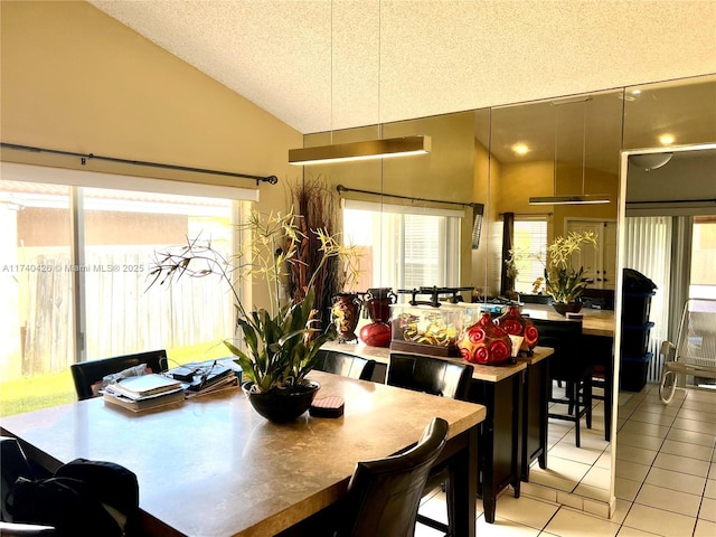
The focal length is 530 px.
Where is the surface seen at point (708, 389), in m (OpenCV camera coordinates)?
(2.74, 0.95, 4.16)

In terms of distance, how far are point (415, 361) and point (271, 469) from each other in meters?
1.20

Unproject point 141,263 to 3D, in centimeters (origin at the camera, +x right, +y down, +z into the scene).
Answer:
(-145, -3, 356)

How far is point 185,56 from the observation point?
3.52 meters

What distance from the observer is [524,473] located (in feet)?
10.3

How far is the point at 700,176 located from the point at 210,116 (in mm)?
3304

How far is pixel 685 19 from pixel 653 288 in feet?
6.82

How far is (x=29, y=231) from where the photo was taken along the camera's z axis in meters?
3.02

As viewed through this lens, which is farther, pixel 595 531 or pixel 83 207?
pixel 83 207

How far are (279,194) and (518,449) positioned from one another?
2632 millimetres

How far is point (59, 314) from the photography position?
3.15 metres

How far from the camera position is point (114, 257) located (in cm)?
343

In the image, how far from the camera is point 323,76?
3.48m

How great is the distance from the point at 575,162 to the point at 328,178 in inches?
79.9

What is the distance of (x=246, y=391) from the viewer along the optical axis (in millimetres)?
1877

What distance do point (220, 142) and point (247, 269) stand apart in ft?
3.25

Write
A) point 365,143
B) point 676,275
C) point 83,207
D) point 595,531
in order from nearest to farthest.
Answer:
1. point 365,143
2. point 595,531
3. point 83,207
4. point 676,275

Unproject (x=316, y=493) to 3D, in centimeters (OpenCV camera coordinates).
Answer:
(-10, 56, 132)

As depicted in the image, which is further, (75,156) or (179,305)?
(179,305)

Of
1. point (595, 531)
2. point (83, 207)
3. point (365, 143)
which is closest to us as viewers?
point (365, 143)

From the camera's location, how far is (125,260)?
137 inches

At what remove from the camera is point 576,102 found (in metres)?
3.03

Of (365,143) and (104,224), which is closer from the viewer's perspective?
(365,143)
